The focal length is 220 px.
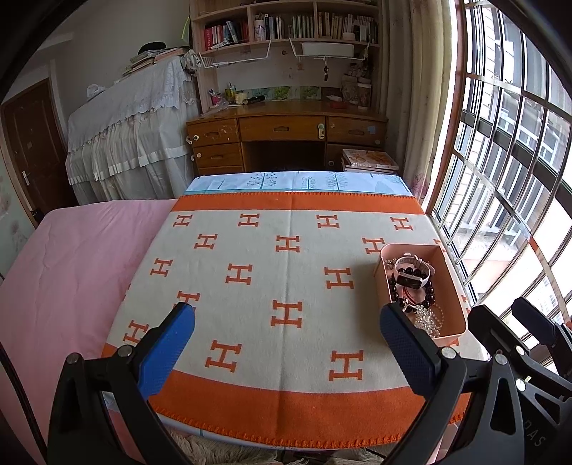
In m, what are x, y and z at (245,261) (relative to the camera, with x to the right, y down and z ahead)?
(-0.073, 0.035, 0.406)

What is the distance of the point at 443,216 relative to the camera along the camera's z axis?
882 mm

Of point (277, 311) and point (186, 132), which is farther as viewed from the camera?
point (186, 132)

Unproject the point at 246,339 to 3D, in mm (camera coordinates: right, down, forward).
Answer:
(-57, 142, 299)

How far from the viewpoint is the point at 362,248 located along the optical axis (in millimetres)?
411

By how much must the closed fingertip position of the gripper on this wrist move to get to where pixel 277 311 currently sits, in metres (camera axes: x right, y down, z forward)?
(-0.011, 0.072, 0.199)

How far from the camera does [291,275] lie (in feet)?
1.242

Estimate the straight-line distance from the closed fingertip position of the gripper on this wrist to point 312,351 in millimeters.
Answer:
194

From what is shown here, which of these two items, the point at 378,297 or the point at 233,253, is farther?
the point at 233,253

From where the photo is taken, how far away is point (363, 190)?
559 mm

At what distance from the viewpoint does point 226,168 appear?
1.340 metres

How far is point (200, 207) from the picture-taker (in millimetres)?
545

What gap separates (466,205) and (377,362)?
836 mm

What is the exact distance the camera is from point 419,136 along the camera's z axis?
0.670 meters

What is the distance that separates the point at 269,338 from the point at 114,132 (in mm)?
1754

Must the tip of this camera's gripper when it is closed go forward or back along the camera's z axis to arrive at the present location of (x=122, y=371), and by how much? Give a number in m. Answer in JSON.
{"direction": "back", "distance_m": 0.079}

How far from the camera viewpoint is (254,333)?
305 millimetres

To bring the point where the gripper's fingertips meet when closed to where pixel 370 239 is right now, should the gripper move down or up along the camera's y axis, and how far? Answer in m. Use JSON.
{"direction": "up", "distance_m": 0.042}

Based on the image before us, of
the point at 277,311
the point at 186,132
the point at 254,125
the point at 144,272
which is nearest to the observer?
the point at 277,311

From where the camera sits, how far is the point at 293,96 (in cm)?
140.7

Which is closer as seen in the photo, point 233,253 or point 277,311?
point 277,311

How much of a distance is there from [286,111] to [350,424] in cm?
130.2

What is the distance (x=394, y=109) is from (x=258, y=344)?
1.245 m

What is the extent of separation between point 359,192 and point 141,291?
0.570 meters

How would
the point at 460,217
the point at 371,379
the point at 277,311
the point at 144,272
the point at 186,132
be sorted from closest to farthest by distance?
the point at 371,379 → the point at 277,311 → the point at 144,272 → the point at 460,217 → the point at 186,132

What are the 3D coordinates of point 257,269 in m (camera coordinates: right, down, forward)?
(-0.048, 0.048, 0.391)

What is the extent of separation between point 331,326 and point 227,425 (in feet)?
0.684
